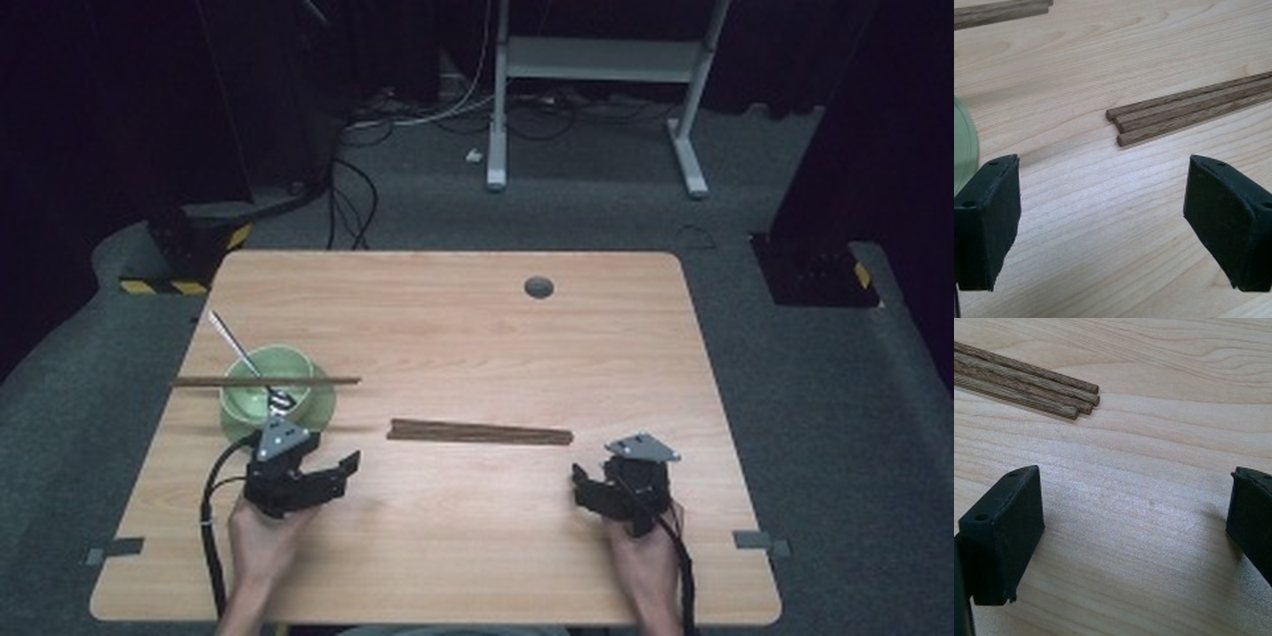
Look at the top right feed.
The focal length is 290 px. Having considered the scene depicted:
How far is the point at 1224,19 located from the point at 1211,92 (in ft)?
0.439

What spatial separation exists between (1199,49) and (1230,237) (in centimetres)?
23.4

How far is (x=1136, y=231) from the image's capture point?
0.158 m

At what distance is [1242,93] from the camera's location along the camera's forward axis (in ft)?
0.776

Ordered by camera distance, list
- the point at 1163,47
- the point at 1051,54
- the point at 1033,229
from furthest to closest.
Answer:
the point at 1163,47, the point at 1051,54, the point at 1033,229

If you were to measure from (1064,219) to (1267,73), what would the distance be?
0.215m

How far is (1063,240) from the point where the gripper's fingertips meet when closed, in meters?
0.051

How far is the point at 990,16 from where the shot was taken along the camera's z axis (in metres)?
0.119

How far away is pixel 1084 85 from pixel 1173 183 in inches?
3.86

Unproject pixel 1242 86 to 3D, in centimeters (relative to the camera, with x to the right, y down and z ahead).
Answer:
(10.1, -5.7, 24.3)

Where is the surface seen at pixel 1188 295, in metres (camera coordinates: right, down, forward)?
(0.036, 0.066, 0.145)

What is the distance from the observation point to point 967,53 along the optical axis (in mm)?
213

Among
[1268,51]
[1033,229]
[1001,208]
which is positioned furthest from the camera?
[1268,51]

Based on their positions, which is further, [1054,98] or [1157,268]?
[1054,98]

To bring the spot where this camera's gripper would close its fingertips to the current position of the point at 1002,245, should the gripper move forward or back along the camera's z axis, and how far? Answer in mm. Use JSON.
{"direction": "back", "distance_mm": 38}

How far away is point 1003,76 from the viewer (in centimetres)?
20.6

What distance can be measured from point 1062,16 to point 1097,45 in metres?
0.053

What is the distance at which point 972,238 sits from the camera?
64 mm

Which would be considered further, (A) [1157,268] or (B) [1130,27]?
(B) [1130,27]

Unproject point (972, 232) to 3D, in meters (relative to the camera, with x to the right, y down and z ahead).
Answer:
(-0.033, 0.017, 0.064)

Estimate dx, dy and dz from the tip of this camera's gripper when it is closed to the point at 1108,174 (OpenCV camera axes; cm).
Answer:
(0.2, 0.2, 6.2)

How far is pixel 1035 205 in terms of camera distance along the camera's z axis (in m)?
0.153

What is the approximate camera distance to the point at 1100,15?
27.9cm

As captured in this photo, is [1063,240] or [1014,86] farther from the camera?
[1014,86]

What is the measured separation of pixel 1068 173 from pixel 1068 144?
2.1 cm

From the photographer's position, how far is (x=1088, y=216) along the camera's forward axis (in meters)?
0.157

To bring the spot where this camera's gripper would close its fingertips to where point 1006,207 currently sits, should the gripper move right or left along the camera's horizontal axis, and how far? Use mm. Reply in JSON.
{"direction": "left", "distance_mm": 25}
